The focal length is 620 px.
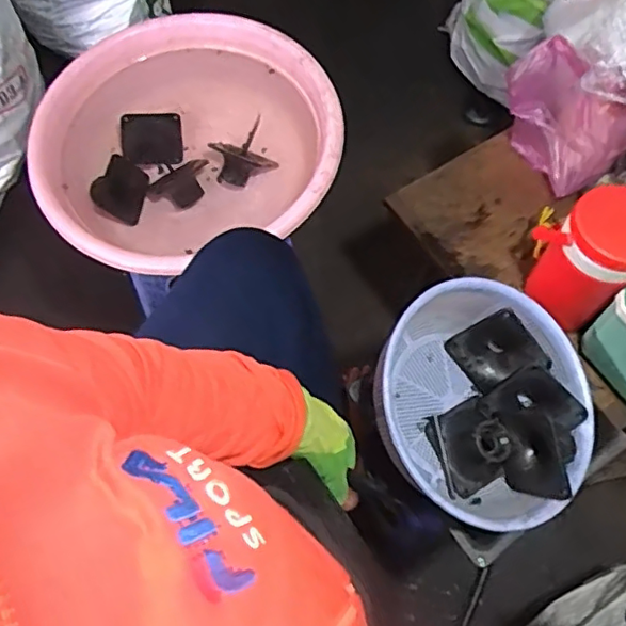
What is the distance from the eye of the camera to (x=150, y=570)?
0.234 meters

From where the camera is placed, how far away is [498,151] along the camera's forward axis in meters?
0.978

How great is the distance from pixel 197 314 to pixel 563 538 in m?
0.905

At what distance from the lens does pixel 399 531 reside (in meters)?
0.927

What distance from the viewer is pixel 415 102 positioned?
1.596 meters

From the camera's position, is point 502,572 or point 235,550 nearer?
point 235,550

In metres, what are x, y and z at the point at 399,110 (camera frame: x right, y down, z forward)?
(0.228, -0.534, 1.607)

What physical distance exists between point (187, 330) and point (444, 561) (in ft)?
2.369

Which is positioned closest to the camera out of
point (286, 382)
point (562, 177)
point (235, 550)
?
point (235, 550)

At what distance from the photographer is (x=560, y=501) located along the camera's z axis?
68.8 centimetres

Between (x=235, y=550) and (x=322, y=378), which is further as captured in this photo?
(x=322, y=378)

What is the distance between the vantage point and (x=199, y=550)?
26.1 centimetres

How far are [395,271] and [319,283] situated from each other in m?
0.156

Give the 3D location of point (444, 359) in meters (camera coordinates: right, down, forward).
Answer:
(0.161, 0.056, 0.778)

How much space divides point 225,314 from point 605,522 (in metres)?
0.917

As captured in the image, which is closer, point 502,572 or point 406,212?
point 406,212

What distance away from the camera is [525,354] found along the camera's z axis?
2.447ft

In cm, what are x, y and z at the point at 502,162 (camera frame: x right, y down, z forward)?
(29.8, -23.7, 96.9)

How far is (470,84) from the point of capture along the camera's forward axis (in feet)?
4.916

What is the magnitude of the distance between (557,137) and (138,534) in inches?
33.94

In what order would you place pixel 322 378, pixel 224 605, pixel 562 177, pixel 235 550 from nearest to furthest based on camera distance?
1. pixel 224 605
2. pixel 235 550
3. pixel 322 378
4. pixel 562 177

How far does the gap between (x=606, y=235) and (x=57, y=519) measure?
2.212 ft

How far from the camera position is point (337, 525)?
583 millimetres
